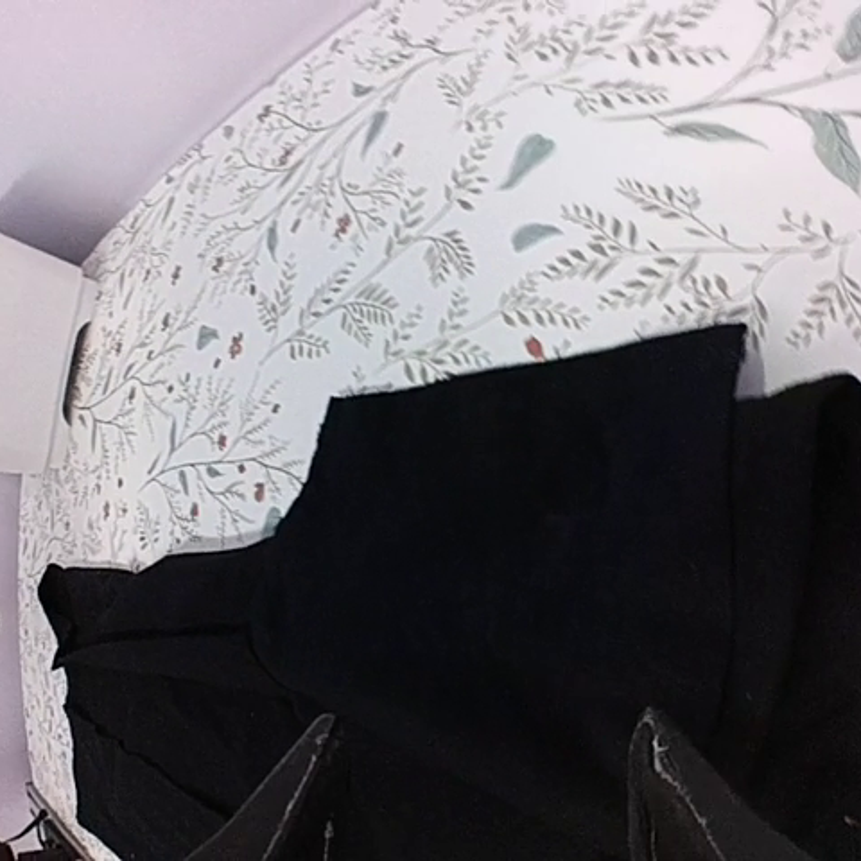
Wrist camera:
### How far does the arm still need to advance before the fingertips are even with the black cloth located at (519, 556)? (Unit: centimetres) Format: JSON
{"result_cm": 10.6}

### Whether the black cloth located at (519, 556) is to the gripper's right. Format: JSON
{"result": true}

